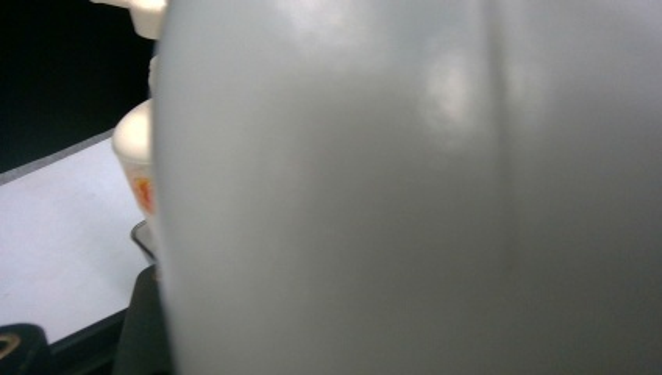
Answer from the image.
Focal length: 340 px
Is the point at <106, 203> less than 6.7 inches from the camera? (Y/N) N
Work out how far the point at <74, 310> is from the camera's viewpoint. The camera is 302 millimeters from the point at <74, 310>.
